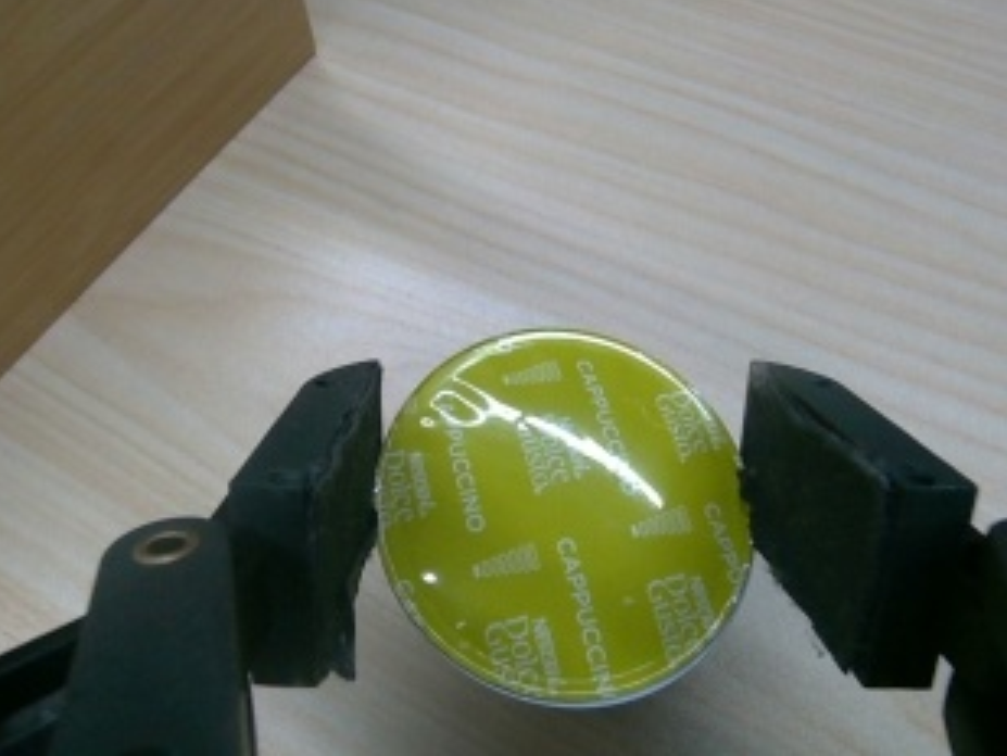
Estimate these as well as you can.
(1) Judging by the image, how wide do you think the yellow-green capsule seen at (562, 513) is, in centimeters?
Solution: Roughly 4.4 cm.
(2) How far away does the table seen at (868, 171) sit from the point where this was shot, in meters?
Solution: Roughly 0.182 m.
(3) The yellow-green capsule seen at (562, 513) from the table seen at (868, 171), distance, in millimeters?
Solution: Roughly 149 mm.
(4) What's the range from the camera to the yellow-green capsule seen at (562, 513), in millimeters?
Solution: Roughly 82 mm.
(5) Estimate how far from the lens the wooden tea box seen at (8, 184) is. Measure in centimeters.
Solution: Roughly 13.5 cm.
